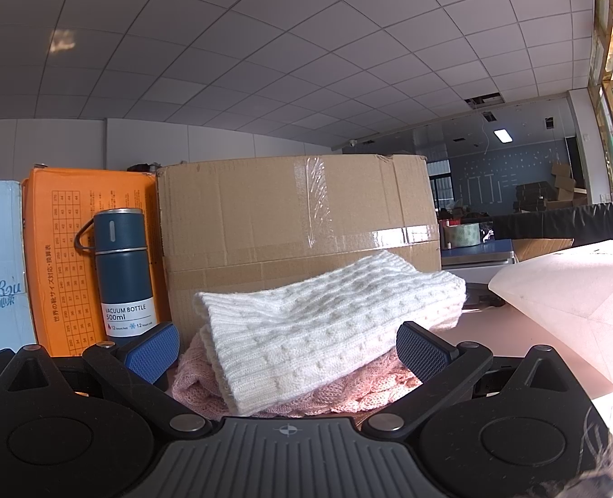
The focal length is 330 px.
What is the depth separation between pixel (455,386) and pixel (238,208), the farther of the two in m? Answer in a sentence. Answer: From the camera, pixel (238,208) is more distant than pixel (455,386) by 0.35 m.
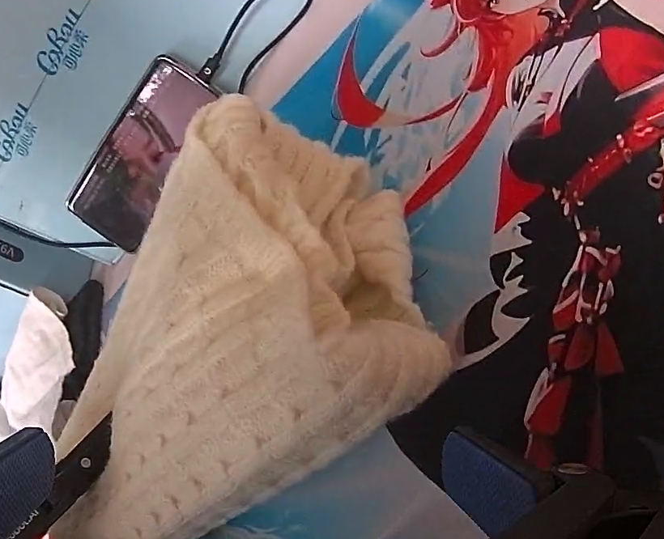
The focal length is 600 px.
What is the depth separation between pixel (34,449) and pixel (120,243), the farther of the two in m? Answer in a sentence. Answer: From the camera, pixel (120,243) is more distant than pixel (34,449) by 0.36 m.
